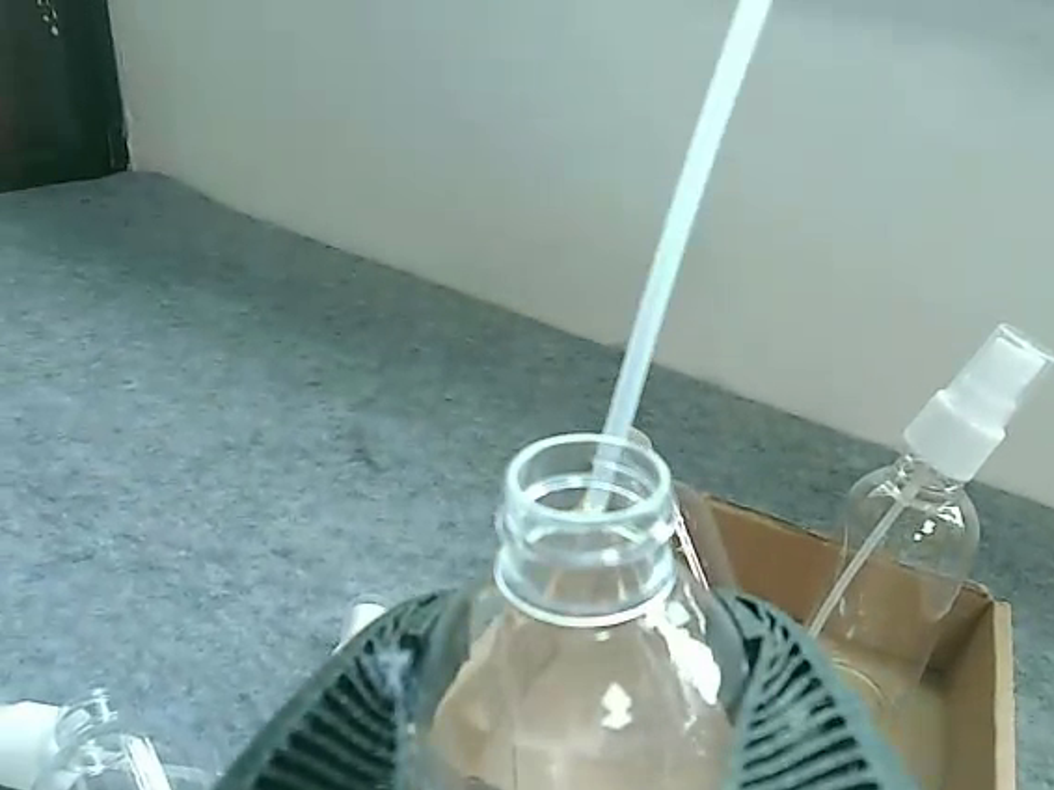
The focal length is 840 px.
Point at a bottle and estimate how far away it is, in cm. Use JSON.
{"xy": [911, 520], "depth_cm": 25.0}
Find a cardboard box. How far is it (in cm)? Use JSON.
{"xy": [956, 736], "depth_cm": 28.3}
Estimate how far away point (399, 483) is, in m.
0.378
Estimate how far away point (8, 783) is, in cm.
22.4
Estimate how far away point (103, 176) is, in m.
0.665
